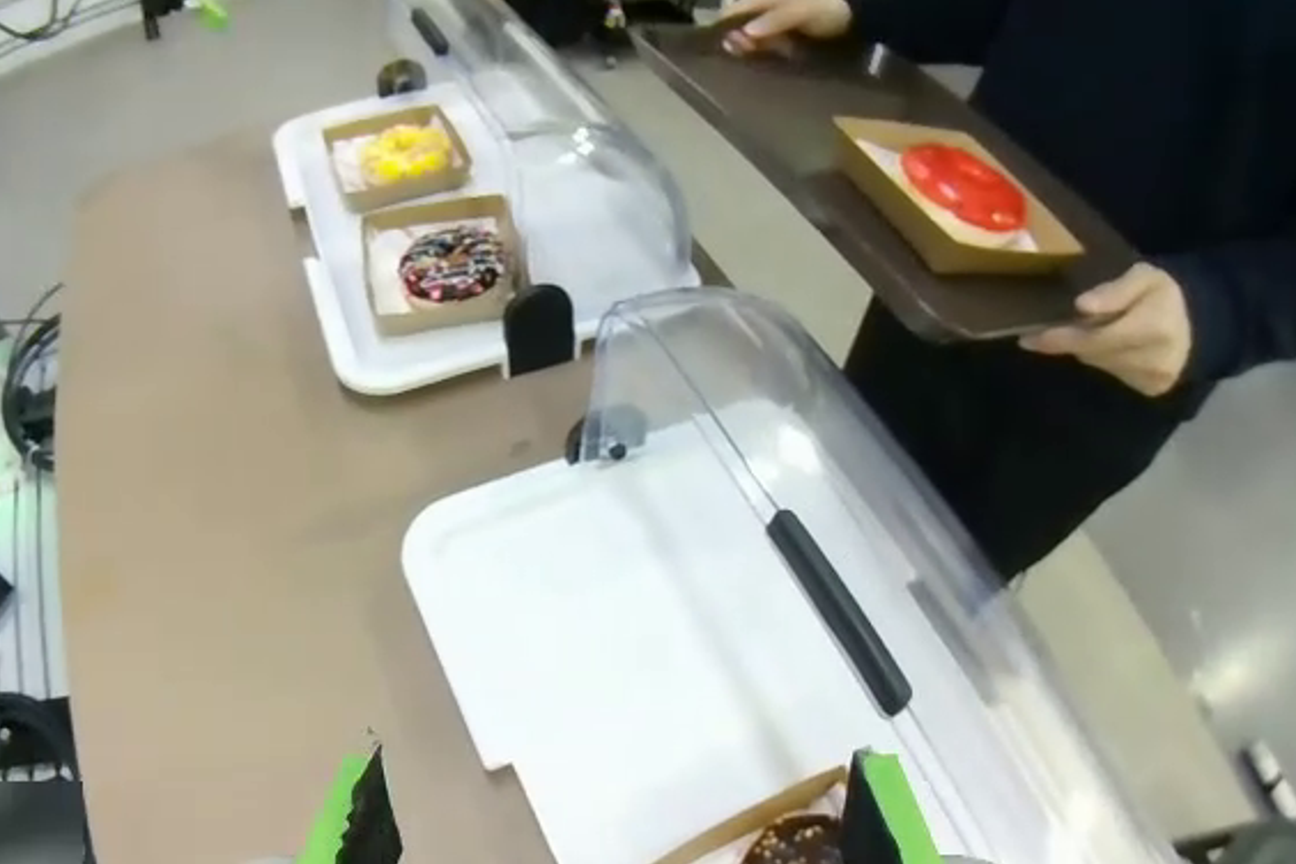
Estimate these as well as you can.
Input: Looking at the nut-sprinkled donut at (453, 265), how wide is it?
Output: Approx. 3.3 in
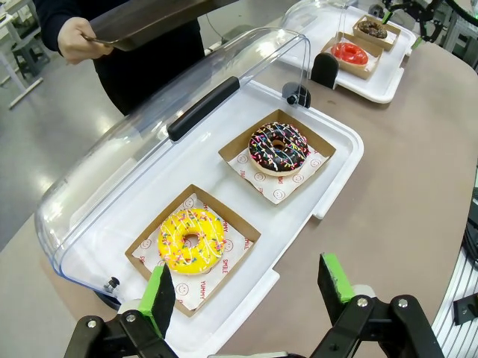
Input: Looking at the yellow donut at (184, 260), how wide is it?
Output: Approx. 3.5 in
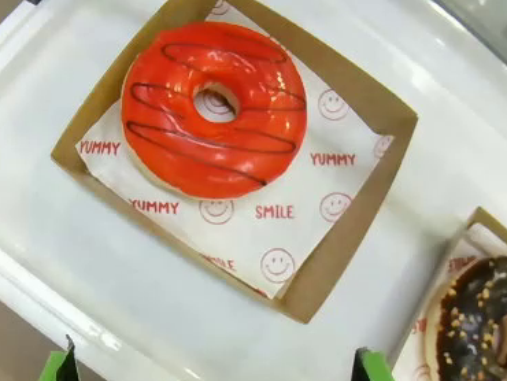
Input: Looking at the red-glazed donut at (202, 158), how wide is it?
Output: Approx. 3.5 in
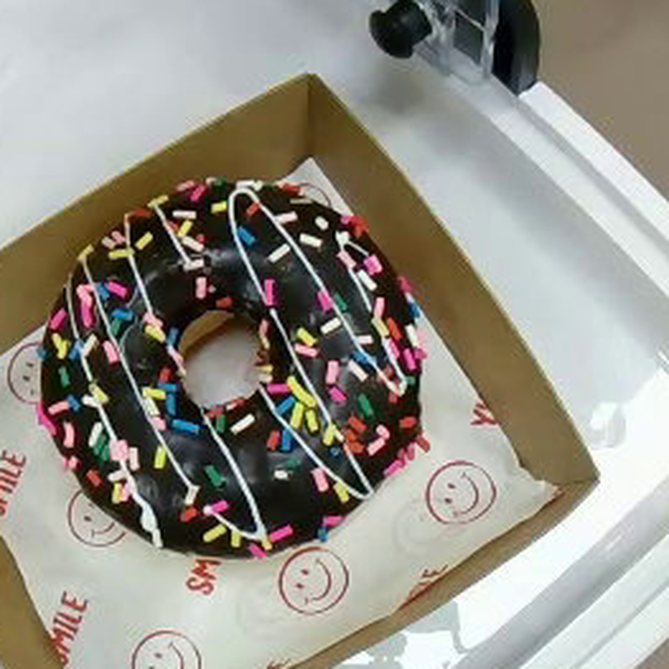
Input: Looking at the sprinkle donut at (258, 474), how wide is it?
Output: Approx. 3.6 in
